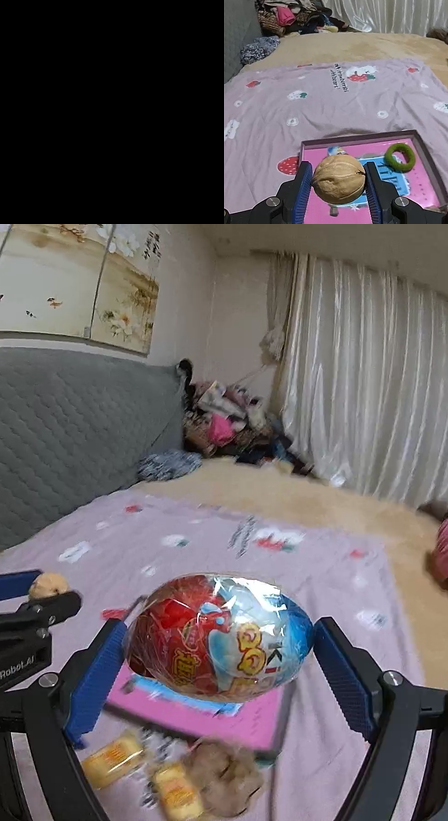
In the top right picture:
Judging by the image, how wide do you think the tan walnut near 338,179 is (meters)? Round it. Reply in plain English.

In reality, the tan walnut near 338,179 is 0.03 m wide.

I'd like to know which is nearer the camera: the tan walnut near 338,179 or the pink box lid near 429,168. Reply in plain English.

Comparing the tan walnut near 338,179 and the pink box lid near 429,168, the smaller distance from the camera belongs to the tan walnut.

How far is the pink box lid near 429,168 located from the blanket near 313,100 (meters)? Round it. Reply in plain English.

The straight-line distance between the pink box lid near 429,168 and the blanket near 313,100 is 0.43 m.

